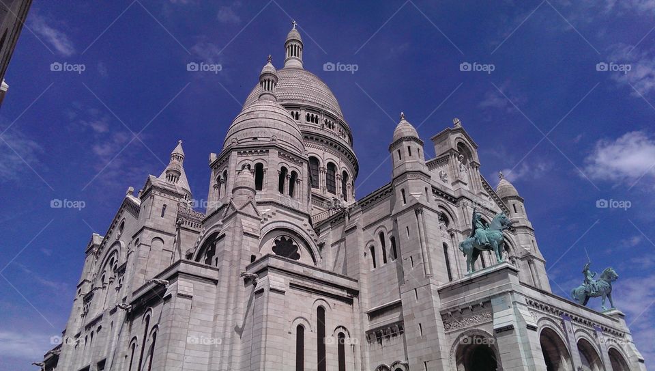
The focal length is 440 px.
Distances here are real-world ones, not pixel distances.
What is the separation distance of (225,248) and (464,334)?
15043 mm

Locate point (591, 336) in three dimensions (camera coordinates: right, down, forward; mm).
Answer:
(15805, 9037, 26469)

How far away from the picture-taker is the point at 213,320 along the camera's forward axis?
2570 cm

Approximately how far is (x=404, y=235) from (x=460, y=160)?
1024cm

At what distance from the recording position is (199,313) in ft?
83.3

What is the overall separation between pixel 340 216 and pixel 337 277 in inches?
243

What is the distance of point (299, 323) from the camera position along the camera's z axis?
2559 centimetres

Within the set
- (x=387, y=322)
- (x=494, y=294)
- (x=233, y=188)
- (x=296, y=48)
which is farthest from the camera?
(x=296, y=48)

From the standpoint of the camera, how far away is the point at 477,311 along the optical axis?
22953 mm

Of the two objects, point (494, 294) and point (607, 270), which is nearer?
point (494, 294)

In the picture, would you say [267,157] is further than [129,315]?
Yes

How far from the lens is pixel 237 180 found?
1272 inches

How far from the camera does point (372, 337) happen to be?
2761 centimetres

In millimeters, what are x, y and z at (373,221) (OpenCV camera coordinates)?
(3254, 2507, 31203)

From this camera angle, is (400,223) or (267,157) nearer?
(400,223)

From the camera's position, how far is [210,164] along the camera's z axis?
38.9 meters

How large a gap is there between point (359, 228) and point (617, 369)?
62.3 ft

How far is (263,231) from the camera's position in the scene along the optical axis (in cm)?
3095

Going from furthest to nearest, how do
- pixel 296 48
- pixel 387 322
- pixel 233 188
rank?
1. pixel 296 48
2. pixel 233 188
3. pixel 387 322

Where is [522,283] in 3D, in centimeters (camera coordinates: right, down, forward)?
(1018, 510, 2308)

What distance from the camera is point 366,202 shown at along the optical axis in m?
32.5

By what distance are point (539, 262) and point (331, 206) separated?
1785 centimetres

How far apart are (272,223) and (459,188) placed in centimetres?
1389
